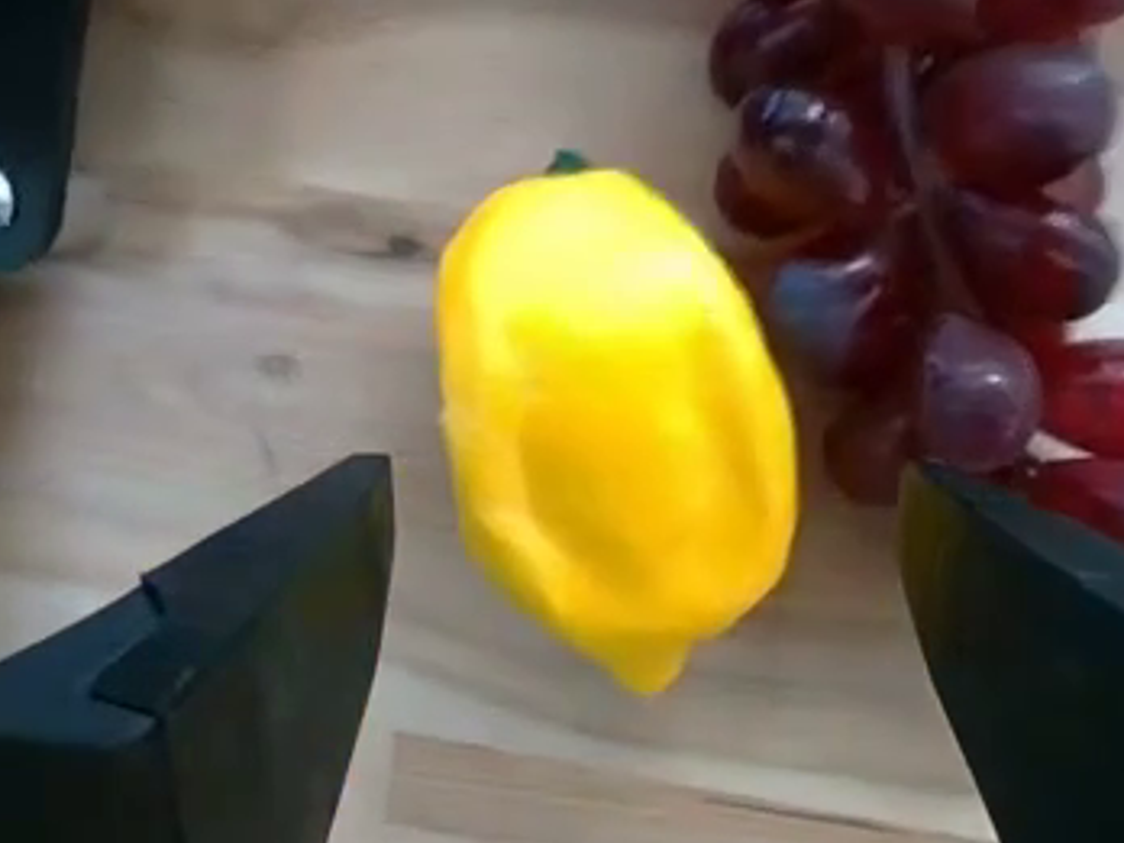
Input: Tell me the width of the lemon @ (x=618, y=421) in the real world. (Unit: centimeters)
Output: 6.1
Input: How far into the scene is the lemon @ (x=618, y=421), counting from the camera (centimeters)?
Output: 12.8
